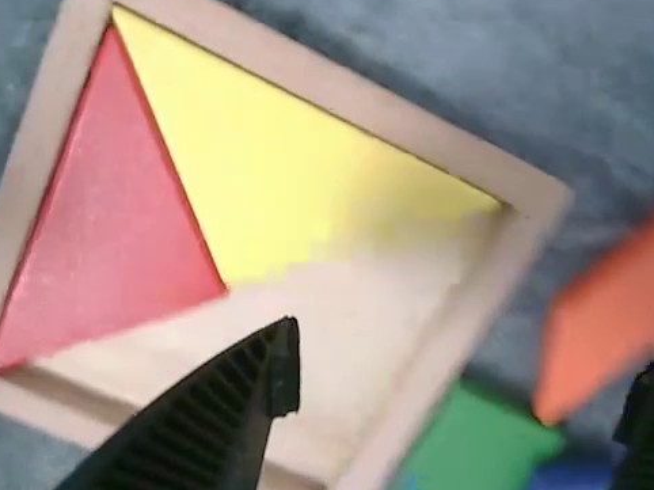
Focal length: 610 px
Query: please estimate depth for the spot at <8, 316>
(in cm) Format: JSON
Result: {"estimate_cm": 16.2}
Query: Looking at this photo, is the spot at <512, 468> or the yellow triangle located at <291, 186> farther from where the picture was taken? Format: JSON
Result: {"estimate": "spot at <512, 468>"}
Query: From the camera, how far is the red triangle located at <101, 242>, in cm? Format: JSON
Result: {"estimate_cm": 15.3}
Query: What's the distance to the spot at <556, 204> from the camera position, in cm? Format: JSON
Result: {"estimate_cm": 14.7}
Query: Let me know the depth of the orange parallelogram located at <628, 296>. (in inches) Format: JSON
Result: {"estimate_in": 6.0}
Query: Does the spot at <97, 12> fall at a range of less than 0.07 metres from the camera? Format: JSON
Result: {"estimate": false}
